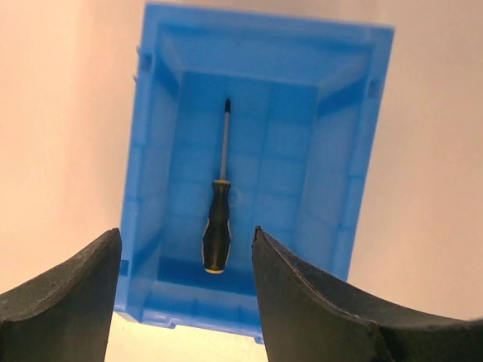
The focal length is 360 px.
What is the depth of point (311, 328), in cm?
8.0
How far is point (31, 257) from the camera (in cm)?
36.5
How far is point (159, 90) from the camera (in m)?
0.253
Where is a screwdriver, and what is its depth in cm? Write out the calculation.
Location: (216, 234)
Endpoints: (214, 273), (228, 98)
Size in pixels = sqrt((228 - 214)^2 + (273 - 98)^2) = 176 px
Physical size ≈ 16.0 cm
Depth = focal length * physical size / size in pixels = 360 * 16.0 / 176 = 32.7 cm
